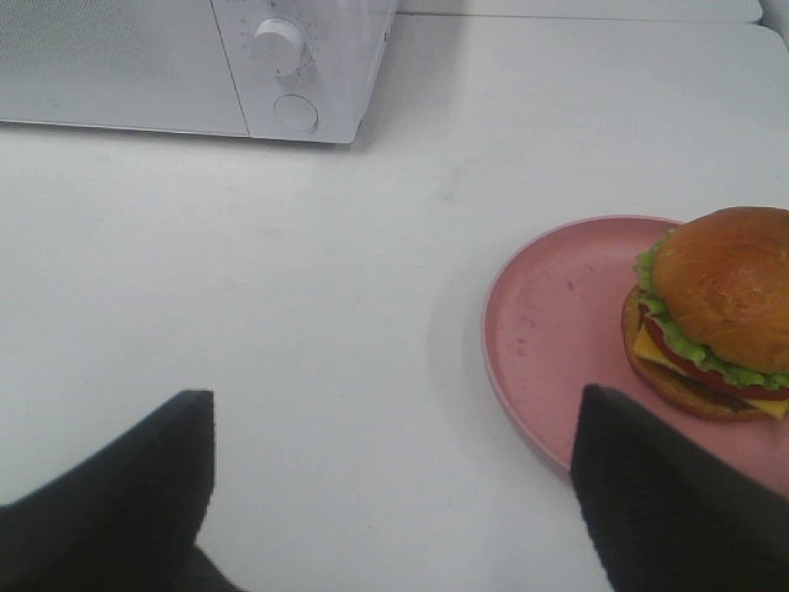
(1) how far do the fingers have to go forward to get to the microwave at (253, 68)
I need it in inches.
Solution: 16 in
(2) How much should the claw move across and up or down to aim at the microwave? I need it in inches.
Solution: 4 in left, then 2 in up
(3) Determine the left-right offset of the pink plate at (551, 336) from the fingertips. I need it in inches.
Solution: 4 in right
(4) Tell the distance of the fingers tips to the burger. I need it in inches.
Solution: 9 in
